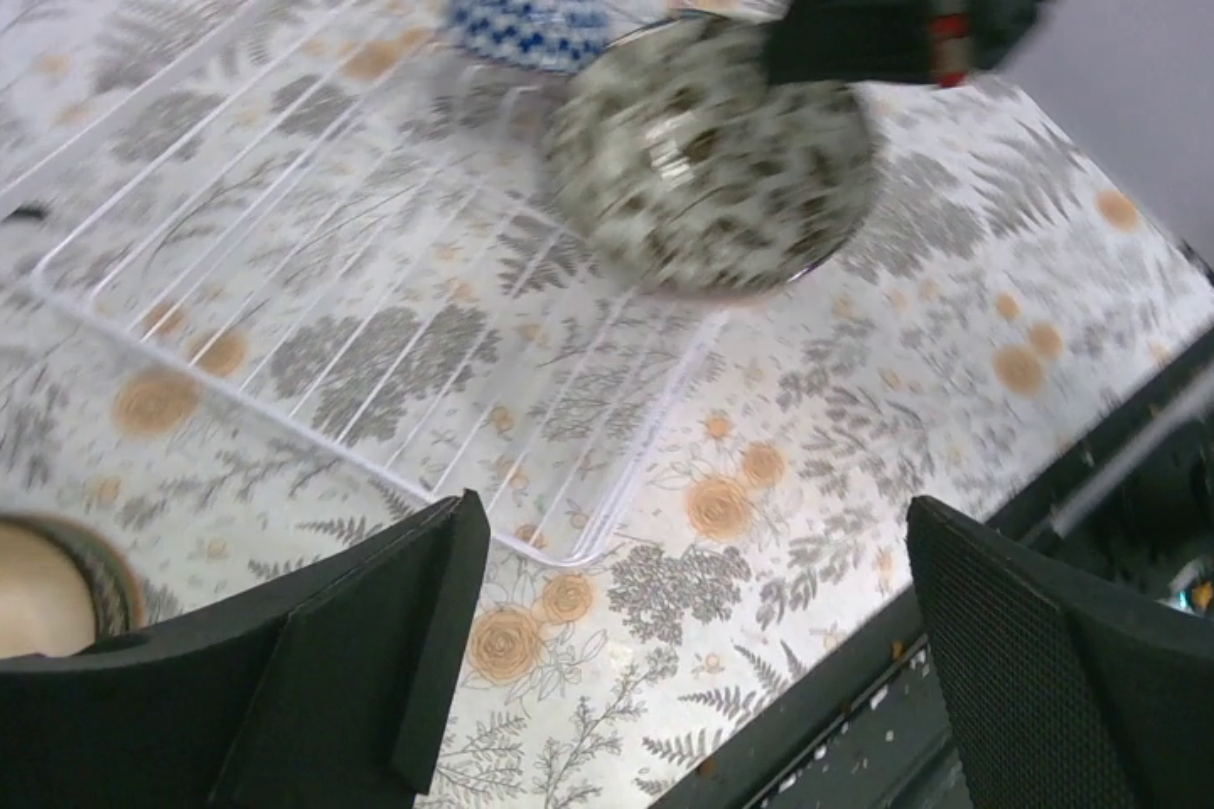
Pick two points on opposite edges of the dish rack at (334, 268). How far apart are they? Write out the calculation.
Real span ~ 41.3 cm
Edges: (118, 102), (679, 393)
Apparent span = sqrt((679 - 118)**2 + (393 - 102)**2) = 632 px
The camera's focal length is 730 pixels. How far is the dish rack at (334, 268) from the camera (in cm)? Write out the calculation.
Distance from the camera = focal length * real span / apparent span = 730 * 41.3 / 632 = 47.7 cm
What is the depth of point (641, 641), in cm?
40.9
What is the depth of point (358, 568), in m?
0.10
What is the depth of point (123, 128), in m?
0.46
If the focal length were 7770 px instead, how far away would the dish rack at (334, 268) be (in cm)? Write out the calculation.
Distance from the camera = focal length * real span / apparent span = 7770 * 41.3 / 632 = 507.8 cm
